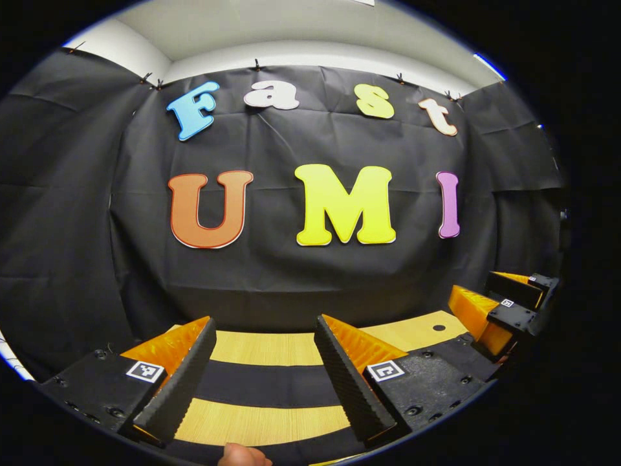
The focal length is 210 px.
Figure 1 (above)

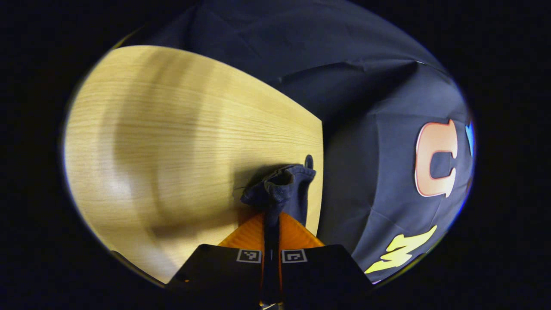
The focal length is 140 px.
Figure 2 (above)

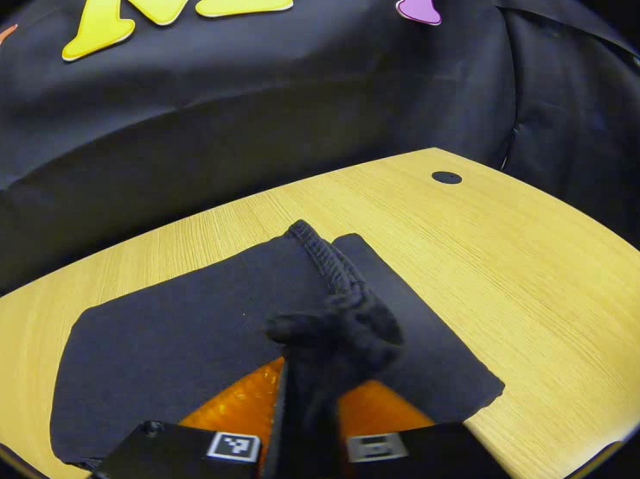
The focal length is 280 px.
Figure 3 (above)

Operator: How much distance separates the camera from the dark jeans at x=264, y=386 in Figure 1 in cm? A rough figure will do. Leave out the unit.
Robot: 27
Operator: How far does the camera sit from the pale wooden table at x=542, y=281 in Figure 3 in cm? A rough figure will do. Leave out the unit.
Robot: 23
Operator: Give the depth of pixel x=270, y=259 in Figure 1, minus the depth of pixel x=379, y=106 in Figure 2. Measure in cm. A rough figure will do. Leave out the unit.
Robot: 27
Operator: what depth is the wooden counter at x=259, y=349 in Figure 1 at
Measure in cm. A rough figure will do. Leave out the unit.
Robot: 41
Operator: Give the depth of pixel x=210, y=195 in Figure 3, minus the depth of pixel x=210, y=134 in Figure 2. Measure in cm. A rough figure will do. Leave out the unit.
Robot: 30
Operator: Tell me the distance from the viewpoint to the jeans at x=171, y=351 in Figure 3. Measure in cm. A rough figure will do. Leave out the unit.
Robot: 18
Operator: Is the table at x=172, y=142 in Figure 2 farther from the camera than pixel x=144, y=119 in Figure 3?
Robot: Nope
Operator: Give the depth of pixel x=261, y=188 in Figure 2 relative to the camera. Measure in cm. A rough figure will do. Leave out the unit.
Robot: 14
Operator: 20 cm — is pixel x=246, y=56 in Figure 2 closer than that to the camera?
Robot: Nope
